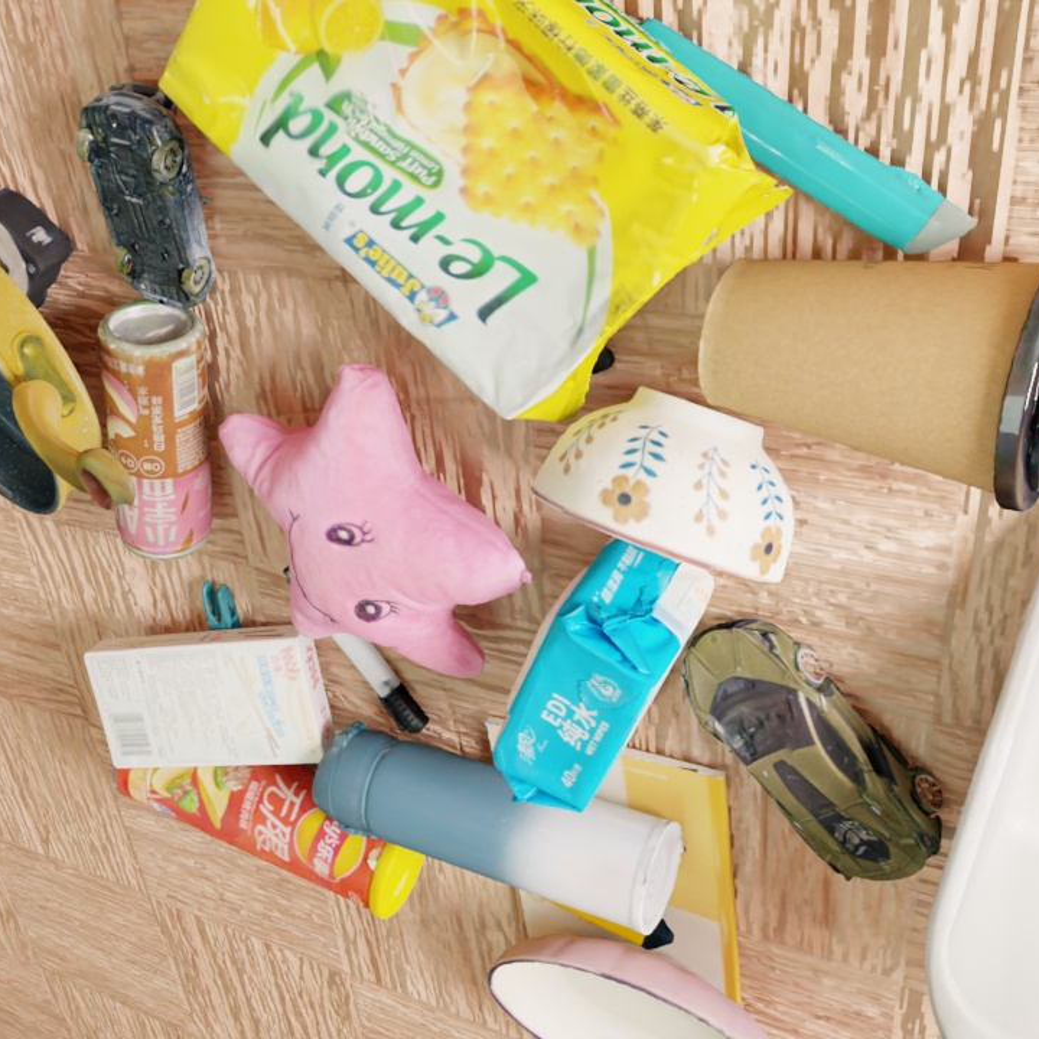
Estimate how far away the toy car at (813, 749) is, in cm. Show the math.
Edge pixels: (695, 635), (923, 866)
True span across the line of sight ≈ 16.1 cm
Apparent span = √((923 − 695)² + (866 − 635)²) = 325 px
Focal length ≈ 1320 px
Depth = focal length × true span ÷ apparent span = 1320 × 16.1 ÷ 325 = 65.4 cm
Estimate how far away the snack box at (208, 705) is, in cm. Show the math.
Edge pixels: (97, 711), (328, 695)
True span across the line of sight ≈ 14.8 cm
Apparent span = √((328 − 97)² + (711 − 695)²) = 232 px
Depth = focal length × true span ÷ apparent span = 1320 × 14.8 ÷ 232 = 84.2 cm
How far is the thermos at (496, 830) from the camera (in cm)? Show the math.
Edge pixels: (320, 760), (675, 884)
True span across the line of sight ≈ 22.1 cm
Apparent span = √((675 − 320)² + (884 − 760)²) = 376 px
Depth = focal length × true span ÷ apparent span = 1320 × 22.1 ÷ 376 = 77.6 cm
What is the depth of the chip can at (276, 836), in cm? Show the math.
Edge pixels: (118, 769), (402, 905)
True span across the line of sight ≈ 21.3 cm
Apparent span = √((402 − 118)² + (905 − 769)²) = 315 px
Depth = focal length × true span ÷ apparent span = 1320 × 21.3 ÷ 315 = 89.3 cm
